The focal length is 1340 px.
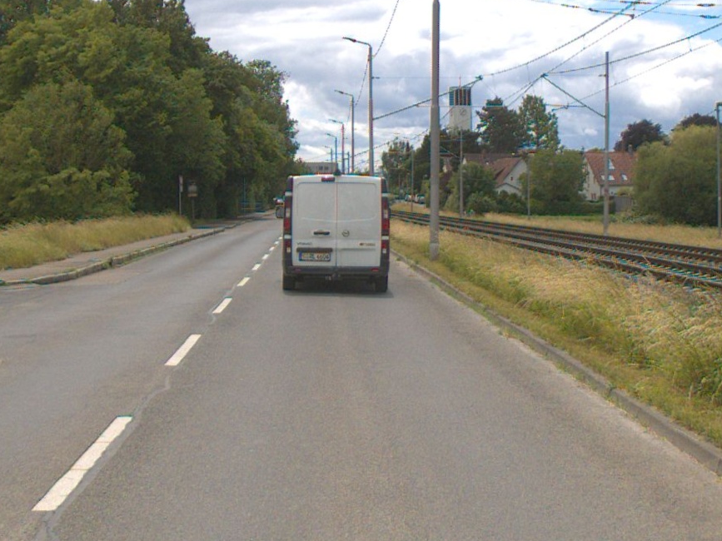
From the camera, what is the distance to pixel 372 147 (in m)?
65.3

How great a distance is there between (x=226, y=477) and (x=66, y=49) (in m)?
74.5

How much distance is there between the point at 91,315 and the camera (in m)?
18.9

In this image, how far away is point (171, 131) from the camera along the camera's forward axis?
78636 millimetres

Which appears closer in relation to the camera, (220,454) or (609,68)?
(220,454)

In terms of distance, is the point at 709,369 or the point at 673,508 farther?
the point at 709,369

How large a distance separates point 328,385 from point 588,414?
7.80 ft

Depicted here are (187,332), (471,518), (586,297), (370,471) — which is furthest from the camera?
(187,332)

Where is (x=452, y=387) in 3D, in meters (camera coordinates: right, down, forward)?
(0.78, 0.95, 11.50)

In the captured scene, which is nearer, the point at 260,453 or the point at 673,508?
the point at 673,508

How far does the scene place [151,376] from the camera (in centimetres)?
1188

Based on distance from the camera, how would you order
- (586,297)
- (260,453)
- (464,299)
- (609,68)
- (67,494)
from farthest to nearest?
(609,68)
(464,299)
(586,297)
(260,453)
(67,494)

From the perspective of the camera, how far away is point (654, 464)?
26.8 ft

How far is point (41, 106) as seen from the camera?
73.2 m

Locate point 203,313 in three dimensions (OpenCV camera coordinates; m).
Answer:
(-2.15, 0.56, 18.43)

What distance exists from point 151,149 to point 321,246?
192 ft

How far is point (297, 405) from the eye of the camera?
33.9 feet

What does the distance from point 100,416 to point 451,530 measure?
4.05m

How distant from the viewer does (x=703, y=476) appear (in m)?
7.82

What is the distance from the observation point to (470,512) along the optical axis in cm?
680

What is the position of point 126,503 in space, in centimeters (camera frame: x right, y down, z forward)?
(-120, 114, 693)

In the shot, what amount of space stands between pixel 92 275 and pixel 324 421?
21142 millimetres

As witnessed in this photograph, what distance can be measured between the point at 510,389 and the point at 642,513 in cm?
452
